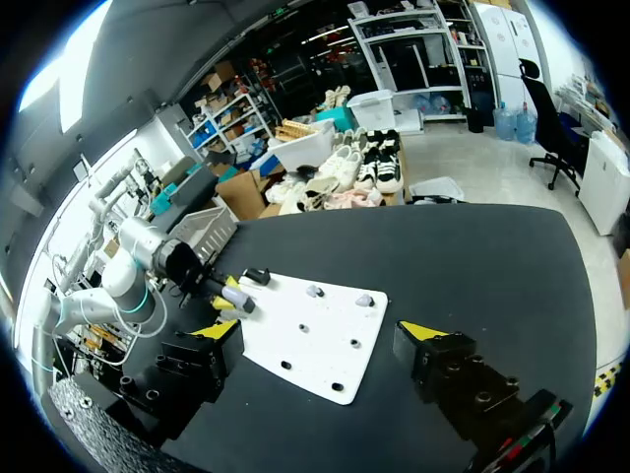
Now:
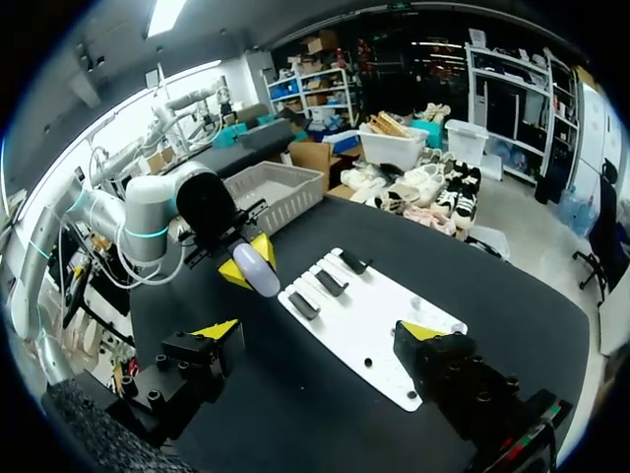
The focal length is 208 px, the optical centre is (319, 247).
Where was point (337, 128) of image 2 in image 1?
[261, 151]
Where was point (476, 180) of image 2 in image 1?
[394, 141]
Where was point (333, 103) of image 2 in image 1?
[250, 130]
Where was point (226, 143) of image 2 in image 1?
[164, 207]
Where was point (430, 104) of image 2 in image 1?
[328, 92]
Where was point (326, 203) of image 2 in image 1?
[239, 231]
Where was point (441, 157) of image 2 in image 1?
[353, 135]
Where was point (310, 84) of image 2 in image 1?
[223, 119]
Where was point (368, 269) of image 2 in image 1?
[273, 276]
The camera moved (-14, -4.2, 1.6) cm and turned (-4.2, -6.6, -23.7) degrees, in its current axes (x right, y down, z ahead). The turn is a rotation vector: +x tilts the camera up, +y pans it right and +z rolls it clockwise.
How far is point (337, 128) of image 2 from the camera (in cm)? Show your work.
In image 1: (261, 151)
Lens distortion: too large to triangulate
Depth ≈ 311.3 cm
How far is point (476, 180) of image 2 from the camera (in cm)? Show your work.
In image 1: (394, 141)
Lens distortion: too large to triangulate
Depth ≈ 84.7 cm
